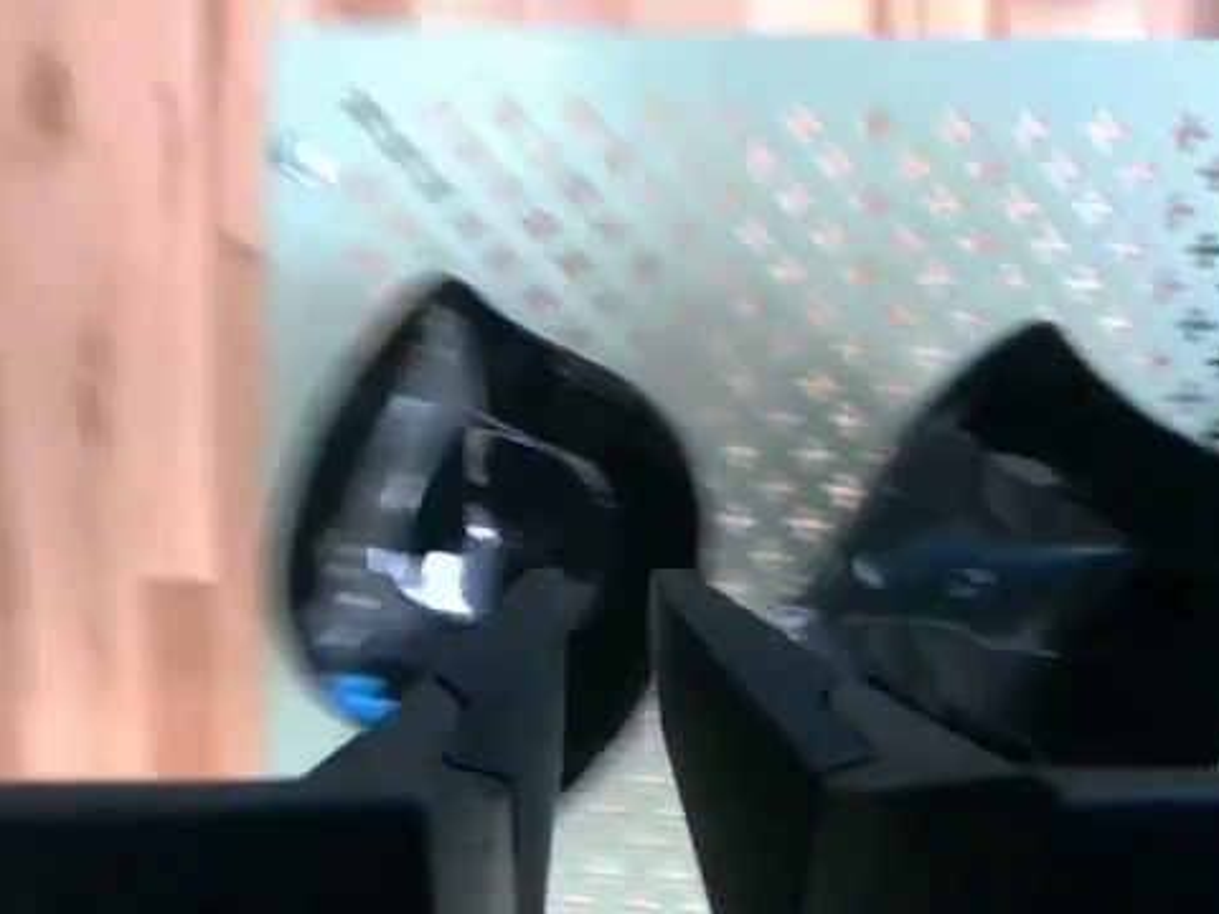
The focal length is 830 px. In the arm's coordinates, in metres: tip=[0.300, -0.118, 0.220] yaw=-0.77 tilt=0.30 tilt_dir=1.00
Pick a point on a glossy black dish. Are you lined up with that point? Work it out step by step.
Glossy black dish: at (471, 496)
Going straight down, the gripper lands at: (611, 537)
Gap right in the image ≈ -0.027 m
Gap up in the image ≈ 0.007 m
Image right, in the arm's axes = (cos(yaw), sin(yaw)) = (cos(-0.77), sin(-0.77)) = (0.718, -0.696)
Image up, in the arm's axes = (-sin(yaw), cos(yaw)) = (0.696, 0.718)
Move = gap right × image right + gap up × image up = -0.027 × (0.718, -0.696) + 0.007 × (0.696, 0.718) = (-0.015, 0.024) m
Target = tip + move = (0.300, -0.118) + (-0.015, 0.024) = (0.285, -0.094) m
Length of the move = √((-0.015)² + 0.024²) = 0.028 m
Lined up (within 0.02 m)? 0.028 ≥ 0.02, so no
